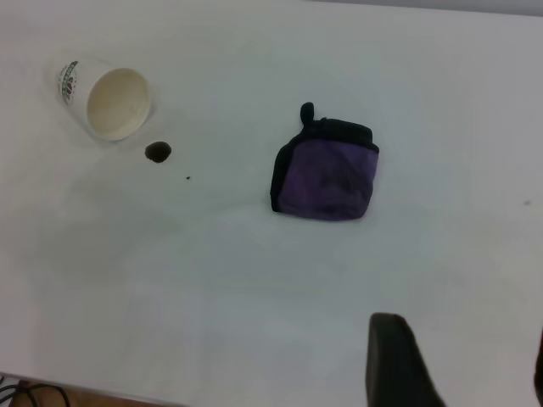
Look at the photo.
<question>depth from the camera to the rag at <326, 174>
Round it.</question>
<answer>About 56 cm</answer>
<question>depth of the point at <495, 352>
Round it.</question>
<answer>About 47 cm</answer>
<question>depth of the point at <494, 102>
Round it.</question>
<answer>About 63 cm</answer>
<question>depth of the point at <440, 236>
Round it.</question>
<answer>About 53 cm</answer>
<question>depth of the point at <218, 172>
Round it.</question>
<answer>About 59 cm</answer>
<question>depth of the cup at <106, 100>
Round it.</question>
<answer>About 62 cm</answer>
